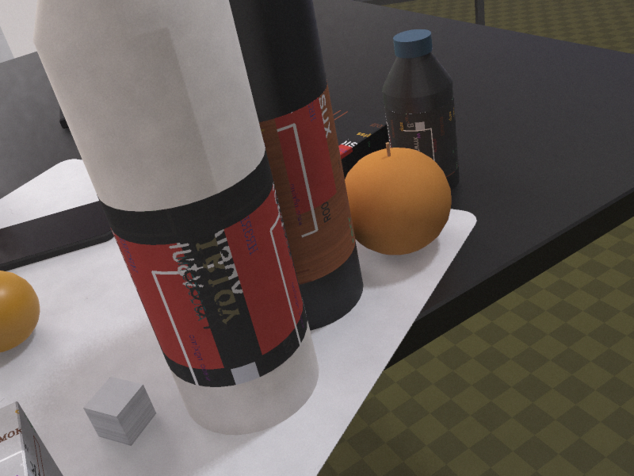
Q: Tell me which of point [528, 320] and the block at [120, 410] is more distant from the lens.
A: Point [528, 320]
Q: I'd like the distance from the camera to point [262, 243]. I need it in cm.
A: 33.2 cm
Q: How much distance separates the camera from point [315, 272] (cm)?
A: 42.6 cm
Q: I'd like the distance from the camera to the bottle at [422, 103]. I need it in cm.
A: 52.1 cm
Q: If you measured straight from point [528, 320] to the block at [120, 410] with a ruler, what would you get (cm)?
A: 133.8 cm
